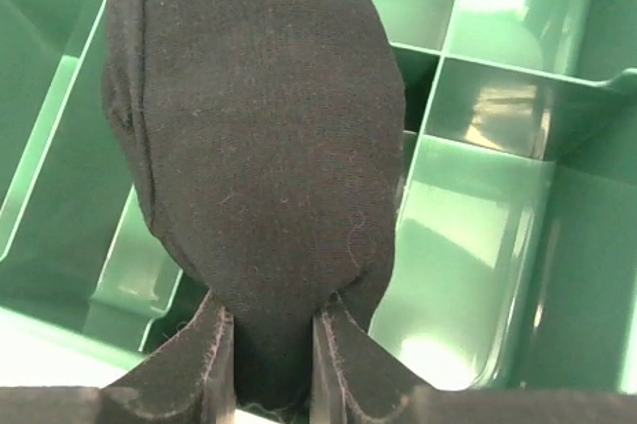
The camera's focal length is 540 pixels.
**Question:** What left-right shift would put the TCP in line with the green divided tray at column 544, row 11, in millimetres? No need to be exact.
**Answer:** Right: 115 millimetres

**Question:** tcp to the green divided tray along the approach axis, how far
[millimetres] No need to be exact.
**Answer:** 142 millimetres

